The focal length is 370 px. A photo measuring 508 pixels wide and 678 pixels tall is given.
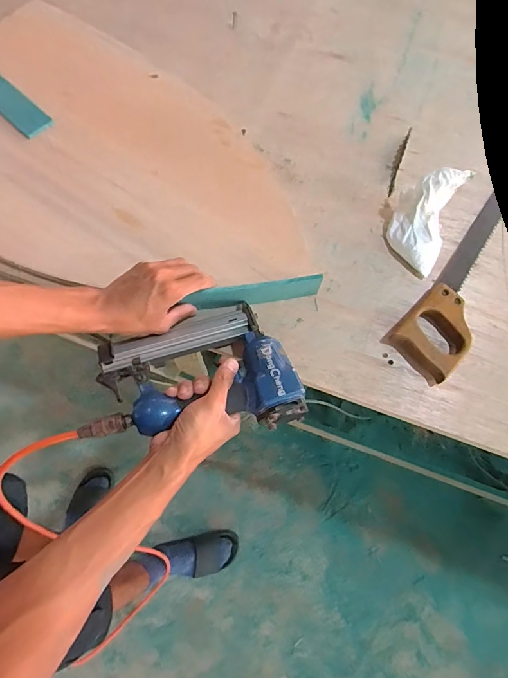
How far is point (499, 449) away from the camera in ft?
1.524

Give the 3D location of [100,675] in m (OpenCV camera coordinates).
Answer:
(-0.417, 0.916, 1.011)

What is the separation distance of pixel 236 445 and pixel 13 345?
35.20 inches

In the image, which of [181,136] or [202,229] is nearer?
[202,229]

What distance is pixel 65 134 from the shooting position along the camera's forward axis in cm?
61.0

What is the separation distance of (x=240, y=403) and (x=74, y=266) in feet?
1.021

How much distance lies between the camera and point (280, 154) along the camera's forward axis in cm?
62.4

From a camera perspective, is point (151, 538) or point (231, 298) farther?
point (151, 538)

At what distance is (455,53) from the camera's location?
2.346ft

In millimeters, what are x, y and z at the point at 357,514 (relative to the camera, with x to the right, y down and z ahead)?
(327, 557, 1177)

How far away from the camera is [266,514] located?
117.0cm

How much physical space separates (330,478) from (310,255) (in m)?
0.889

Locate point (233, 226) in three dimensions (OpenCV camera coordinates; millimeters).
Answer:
(-30, -169, 557)

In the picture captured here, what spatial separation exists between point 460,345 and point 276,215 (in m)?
0.323

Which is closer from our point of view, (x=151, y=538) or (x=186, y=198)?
(x=186, y=198)

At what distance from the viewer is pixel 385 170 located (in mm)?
616

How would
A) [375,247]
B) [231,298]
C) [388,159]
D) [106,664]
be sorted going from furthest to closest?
[106,664] → [388,159] → [375,247] → [231,298]

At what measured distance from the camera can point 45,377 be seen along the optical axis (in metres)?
1.273

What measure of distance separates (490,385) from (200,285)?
404mm

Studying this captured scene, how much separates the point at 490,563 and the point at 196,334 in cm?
120.6

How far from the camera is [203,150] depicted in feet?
1.985

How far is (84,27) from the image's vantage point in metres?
0.699

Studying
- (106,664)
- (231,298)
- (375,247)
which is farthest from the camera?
(106,664)
